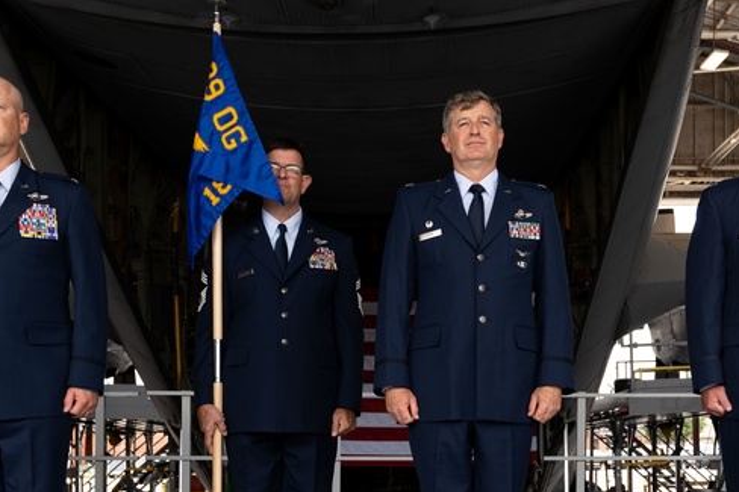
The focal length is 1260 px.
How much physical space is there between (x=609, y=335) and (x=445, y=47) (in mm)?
3059

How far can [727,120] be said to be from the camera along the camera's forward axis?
28135 mm

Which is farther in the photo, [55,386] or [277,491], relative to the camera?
[277,491]

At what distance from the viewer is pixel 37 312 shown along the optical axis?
3.70 metres

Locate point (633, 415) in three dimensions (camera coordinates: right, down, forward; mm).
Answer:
(3530, 2265, 16921)

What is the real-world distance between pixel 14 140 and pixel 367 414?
7.67 m

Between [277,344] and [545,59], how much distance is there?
328cm

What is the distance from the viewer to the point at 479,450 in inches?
147

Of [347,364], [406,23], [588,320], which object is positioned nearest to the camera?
[347,364]

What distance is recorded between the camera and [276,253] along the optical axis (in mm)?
4391

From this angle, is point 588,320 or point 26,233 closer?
point 26,233

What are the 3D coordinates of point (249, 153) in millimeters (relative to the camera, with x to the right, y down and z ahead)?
(-411, -315, 4299)

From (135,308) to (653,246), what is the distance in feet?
27.0

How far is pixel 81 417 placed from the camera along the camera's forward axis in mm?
3657

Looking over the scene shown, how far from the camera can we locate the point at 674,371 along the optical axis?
2186 cm

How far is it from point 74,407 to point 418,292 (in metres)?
1.07

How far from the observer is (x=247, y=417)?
13.8 feet

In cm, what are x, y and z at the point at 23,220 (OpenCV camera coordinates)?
(-102, -8, 371)

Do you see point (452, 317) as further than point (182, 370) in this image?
No

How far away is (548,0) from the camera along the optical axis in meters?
6.08

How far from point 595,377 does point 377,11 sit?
4379 mm

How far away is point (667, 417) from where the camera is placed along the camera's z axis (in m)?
19.9

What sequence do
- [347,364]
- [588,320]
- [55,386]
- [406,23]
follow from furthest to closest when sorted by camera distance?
[588,320] → [406,23] → [347,364] → [55,386]
